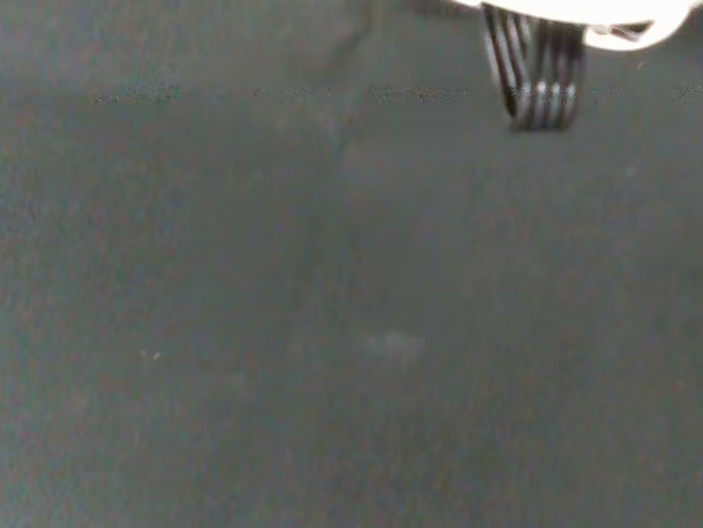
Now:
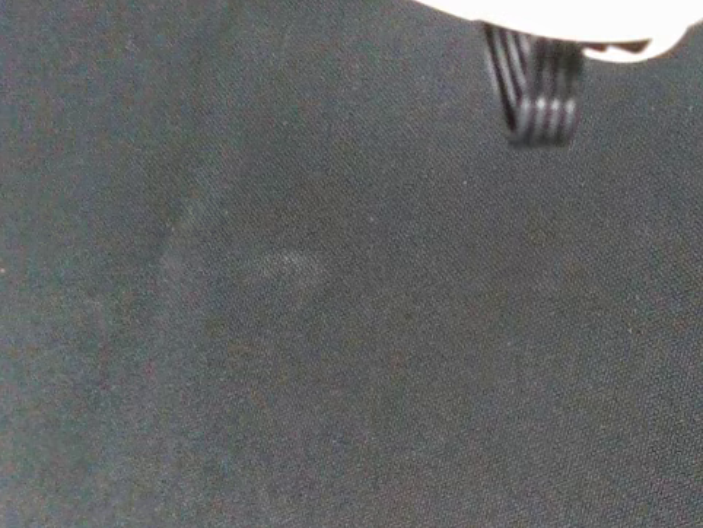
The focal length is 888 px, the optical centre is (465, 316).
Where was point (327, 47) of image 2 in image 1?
[419, 168]
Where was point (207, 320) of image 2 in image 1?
[327, 390]
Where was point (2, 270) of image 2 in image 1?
[157, 355]
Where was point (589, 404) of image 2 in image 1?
[647, 449]
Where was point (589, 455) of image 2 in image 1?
[649, 492]
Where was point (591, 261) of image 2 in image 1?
[642, 332]
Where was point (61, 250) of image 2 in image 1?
[207, 337]
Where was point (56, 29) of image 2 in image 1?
[199, 161]
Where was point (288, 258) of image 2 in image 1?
[392, 338]
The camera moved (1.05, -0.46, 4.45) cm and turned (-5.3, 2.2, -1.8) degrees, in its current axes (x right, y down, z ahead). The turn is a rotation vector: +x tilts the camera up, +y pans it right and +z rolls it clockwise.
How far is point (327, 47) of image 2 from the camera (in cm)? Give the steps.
In image 1: (419, 168)
Lens distortion: small
With the camera's turn undone = (419, 168) rotated by (5.3, -2.2, 1.8) degrees = (390, 80)
Disparity in x = 390 - 327 = 63 px
Pixels from centre = 390 - 465 = -75 px
Depth = (focal length × move right - pixels from centre × move ahead) / disparity = (888 × 1.05 - (-75) × 4.45) / 63 = (932.4 - (-333.75)) / 63 = 1266.15 / 63 = 20.1 cm
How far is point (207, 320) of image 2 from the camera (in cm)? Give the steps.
In image 1: (327, 390)
Lens distortion: small
With the camera's turn undone = (327, 390) rotated by (5.3, -2.2, 1.8) degrees = (291, 303)
Disparity in x = 291 - 207 = 84 px
Pixels from centre = 291 - 465 = -174 px
Depth = (focal length × move right - pixels from centre × move ahead) / disparity = (888 × 1.05 - (-174) × 4.45) / 84 = (932.4 - (-774.3)) / 84 = 1706.7 / 84 = 20.3 cm
